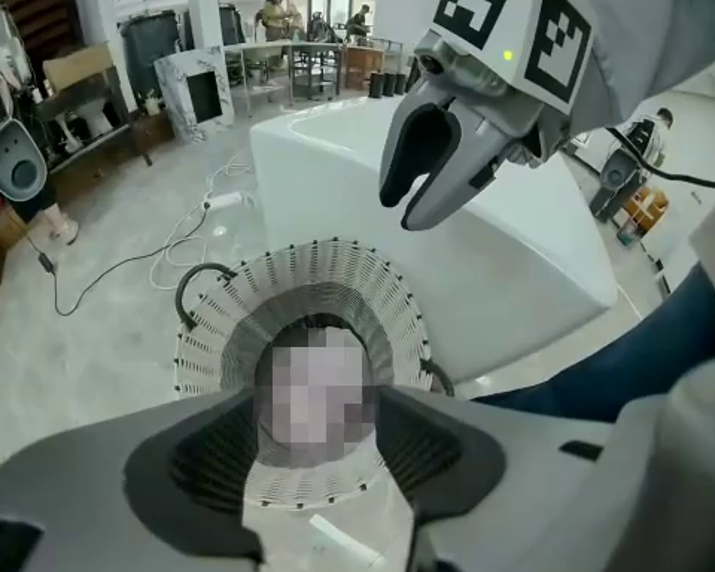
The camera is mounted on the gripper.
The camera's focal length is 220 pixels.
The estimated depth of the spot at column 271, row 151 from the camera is 39 cm.
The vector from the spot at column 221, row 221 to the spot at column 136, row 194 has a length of 86 cm.
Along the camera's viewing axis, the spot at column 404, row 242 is 38 cm out.
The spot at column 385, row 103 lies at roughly 67 cm from the camera.
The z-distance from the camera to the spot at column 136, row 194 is 102 cm.
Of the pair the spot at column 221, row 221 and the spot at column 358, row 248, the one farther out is the spot at column 221, row 221.
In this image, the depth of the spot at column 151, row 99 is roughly 118 cm.
